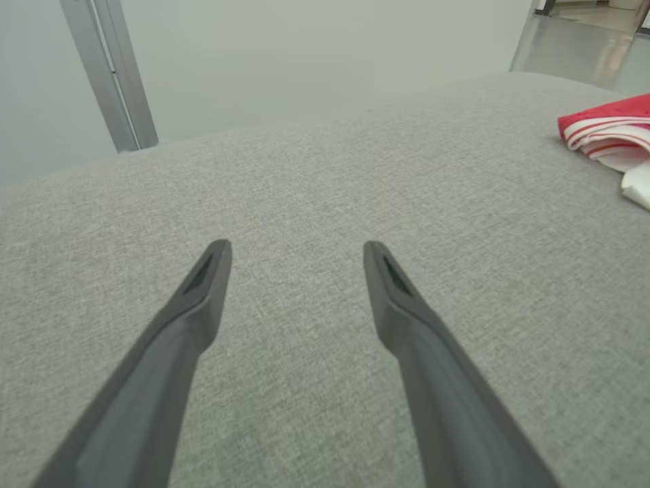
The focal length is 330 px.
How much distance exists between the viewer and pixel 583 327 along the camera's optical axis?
0.518 ft

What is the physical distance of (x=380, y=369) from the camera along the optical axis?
13.4 cm

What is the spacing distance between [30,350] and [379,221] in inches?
7.22

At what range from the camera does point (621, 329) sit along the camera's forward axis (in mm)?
159

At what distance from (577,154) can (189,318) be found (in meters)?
0.327

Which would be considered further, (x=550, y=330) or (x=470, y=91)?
(x=470, y=91)

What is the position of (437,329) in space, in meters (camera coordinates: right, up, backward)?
(0.024, -0.018, -0.074)

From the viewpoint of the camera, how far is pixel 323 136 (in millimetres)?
298

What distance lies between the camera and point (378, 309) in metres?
0.088

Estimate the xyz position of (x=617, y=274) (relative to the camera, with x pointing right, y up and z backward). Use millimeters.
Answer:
(151, -16, -185)

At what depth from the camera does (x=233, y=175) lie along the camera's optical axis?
23.7 cm

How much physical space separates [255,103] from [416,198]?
0.509 meters

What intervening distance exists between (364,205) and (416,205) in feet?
0.105

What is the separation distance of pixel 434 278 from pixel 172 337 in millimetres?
133

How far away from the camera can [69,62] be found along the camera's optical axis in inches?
16.89

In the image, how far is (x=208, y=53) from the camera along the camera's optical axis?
524mm

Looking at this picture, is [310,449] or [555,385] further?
[555,385]

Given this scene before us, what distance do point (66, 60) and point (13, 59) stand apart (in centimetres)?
6.6

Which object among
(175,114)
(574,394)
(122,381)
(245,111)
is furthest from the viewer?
(245,111)

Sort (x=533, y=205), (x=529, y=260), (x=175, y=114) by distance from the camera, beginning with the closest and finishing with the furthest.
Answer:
1. (x=529, y=260)
2. (x=533, y=205)
3. (x=175, y=114)

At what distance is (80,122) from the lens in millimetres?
481

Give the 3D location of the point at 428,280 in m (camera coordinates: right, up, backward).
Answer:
(0.050, -0.018, -0.170)

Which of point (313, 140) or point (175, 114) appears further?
point (175, 114)
